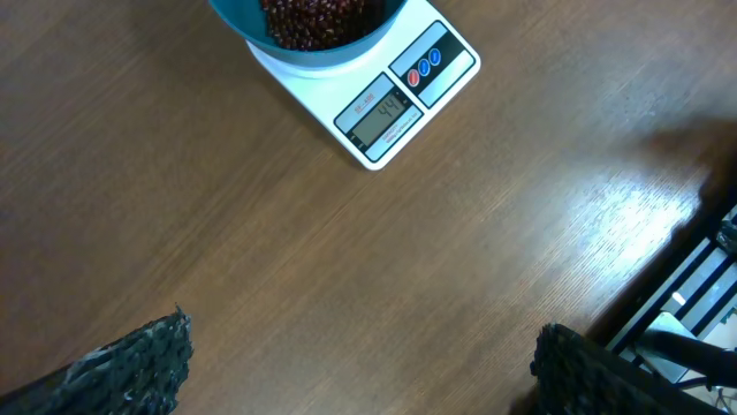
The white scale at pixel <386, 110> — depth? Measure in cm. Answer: 34.9 cm.
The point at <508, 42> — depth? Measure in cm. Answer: 37.5 cm.
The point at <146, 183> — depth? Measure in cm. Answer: 36.1 cm.
